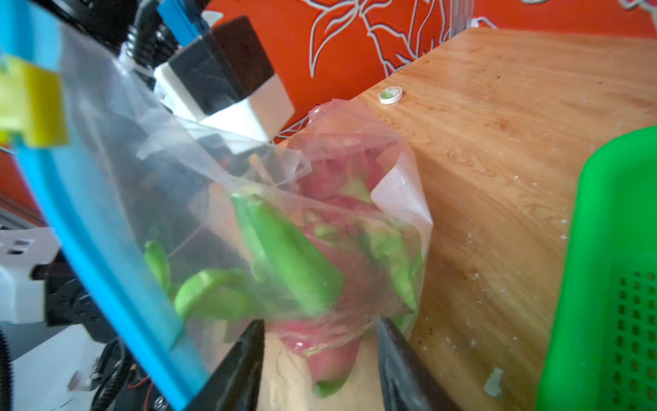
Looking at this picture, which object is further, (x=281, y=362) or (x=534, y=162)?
(x=534, y=162)

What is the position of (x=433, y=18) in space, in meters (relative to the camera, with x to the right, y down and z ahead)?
(0.273, -0.415, 0.561)

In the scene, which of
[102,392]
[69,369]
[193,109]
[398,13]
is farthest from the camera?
[398,13]

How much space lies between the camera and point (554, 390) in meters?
0.15

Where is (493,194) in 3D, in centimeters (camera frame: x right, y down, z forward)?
(19.7, -0.6, 26.3)

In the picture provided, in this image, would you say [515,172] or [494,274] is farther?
[515,172]

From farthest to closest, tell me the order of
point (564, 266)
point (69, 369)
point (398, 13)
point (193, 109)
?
point (398, 13), point (69, 369), point (564, 266), point (193, 109)

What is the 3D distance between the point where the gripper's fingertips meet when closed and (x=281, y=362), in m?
0.17

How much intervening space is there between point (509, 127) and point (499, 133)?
0.02 meters

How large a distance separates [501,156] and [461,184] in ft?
0.21

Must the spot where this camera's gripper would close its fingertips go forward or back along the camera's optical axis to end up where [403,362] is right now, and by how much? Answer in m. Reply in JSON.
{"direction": "back", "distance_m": 0.024}

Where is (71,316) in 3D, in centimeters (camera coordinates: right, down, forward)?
(-20.9, 9.0, 19.2)

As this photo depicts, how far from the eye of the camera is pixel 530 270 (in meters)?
0.21

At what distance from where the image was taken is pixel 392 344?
0.262 ft

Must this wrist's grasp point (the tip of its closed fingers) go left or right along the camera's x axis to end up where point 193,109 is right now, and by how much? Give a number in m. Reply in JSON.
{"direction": "left", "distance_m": 0.062}

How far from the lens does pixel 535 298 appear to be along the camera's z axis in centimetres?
19.3

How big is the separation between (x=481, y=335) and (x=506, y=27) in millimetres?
622

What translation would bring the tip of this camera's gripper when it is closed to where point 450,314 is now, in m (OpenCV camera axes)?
(0.115, 0.045, 0.111)

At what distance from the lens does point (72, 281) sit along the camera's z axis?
0.19 metres

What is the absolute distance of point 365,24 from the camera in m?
0.51

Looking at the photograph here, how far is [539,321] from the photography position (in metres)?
0.18

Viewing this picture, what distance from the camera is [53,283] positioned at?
18.7cm

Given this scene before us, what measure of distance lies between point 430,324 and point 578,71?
41.7cm

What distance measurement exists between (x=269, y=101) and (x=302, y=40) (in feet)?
1.50

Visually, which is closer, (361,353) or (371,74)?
(361,353)

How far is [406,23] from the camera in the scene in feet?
1.78

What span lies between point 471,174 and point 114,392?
474 millimetres
